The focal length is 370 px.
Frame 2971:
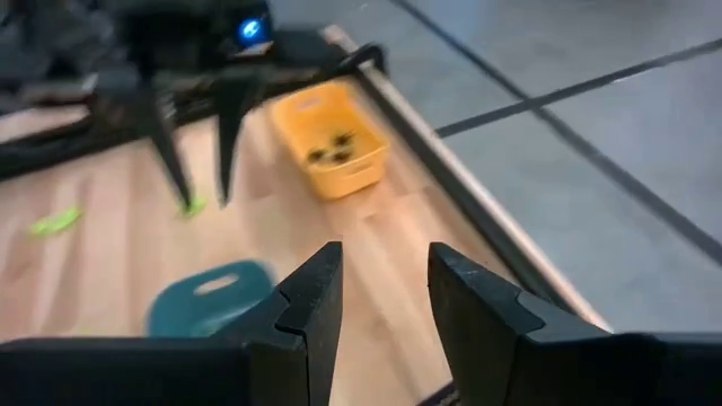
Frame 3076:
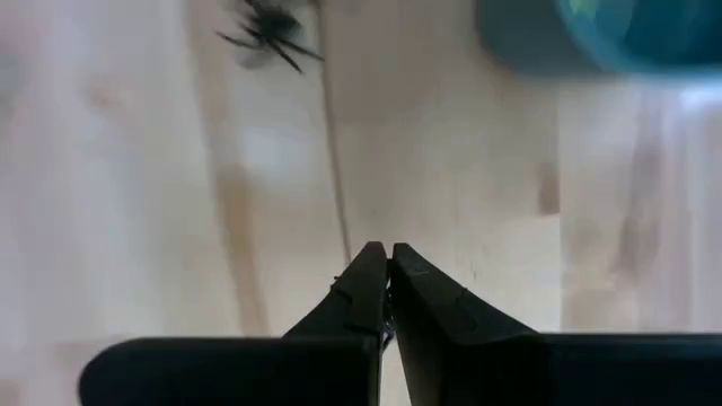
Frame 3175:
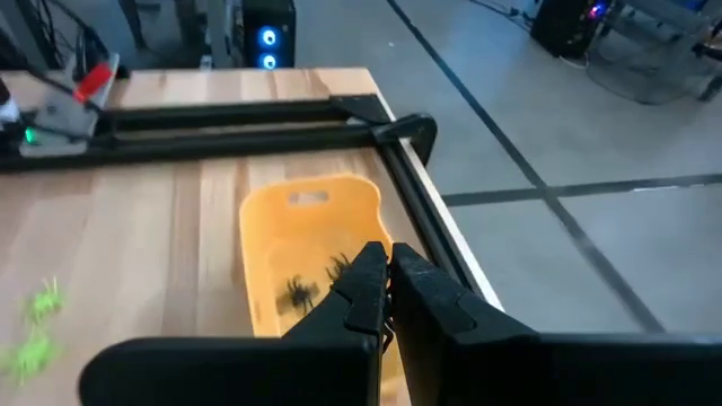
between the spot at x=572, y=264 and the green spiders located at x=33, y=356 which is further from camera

the spot at x=572, y=264

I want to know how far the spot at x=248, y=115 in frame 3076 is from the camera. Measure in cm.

12.9 centimeters

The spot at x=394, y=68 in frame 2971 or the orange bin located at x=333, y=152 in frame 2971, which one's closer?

the orange bin located at x=333, y=152 in frame 2971

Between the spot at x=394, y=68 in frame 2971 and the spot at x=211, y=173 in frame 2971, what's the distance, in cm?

189.6 centimeters

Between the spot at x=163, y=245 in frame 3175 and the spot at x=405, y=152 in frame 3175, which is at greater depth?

the spot at x=405, y=152 in frame 3175

